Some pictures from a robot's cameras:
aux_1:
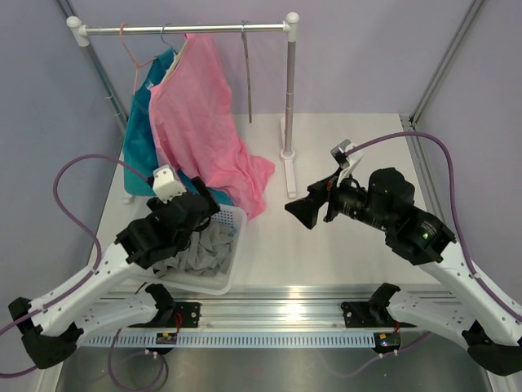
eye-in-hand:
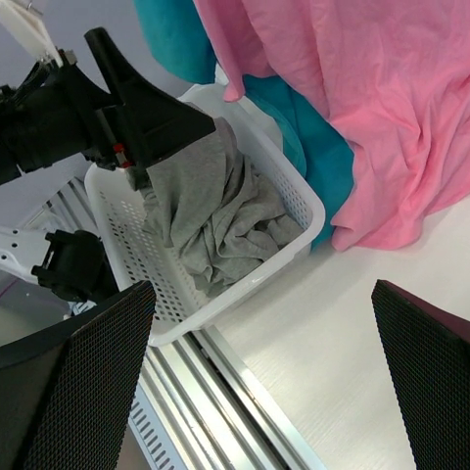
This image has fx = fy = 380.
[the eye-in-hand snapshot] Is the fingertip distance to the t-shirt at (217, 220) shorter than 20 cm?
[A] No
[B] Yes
A
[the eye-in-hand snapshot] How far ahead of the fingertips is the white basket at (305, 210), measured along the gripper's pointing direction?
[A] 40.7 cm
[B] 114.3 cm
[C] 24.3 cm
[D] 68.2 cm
C
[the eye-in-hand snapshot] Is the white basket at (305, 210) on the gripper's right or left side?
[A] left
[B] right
B
